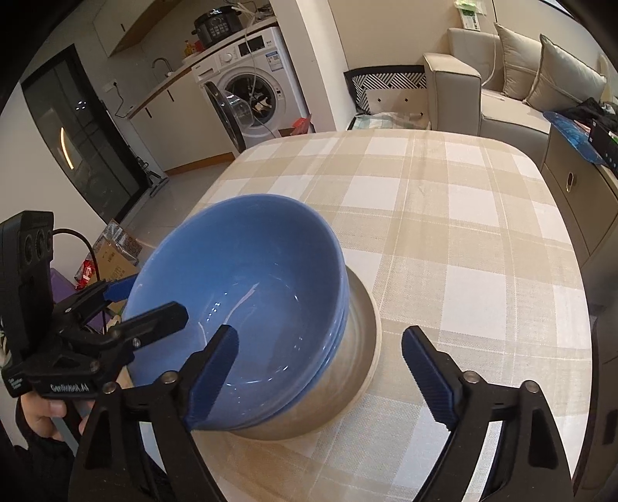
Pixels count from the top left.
Where along the depth axis is the point at column 339, row 303, counting from the camera? 11.0 cm.
Where along the depth axis is the beige plate at pixel column 367, row 336, counting from the camera? 19.4 cm.
Where along the depth axis is the point at column 264, row 148, counting from the camera? 53.4 cm.
Where along the depth axis is the point at column 391, row 179, counting from the camera? 33.7 cm.
Where along the depth axis is the point at column 348, row 112, counting from the camera? 129.2 cm.
Where along the depth axis is the point at column 415, row 243, counting from the camera? 26.0 cm.
What's the range from the camera to the point at column 277, row 319? The camera is 18.7 cm from the point at column 277, row 319.
What's the depth of the point at column 185, row 175 in this frame? Close to 185.1 cm.
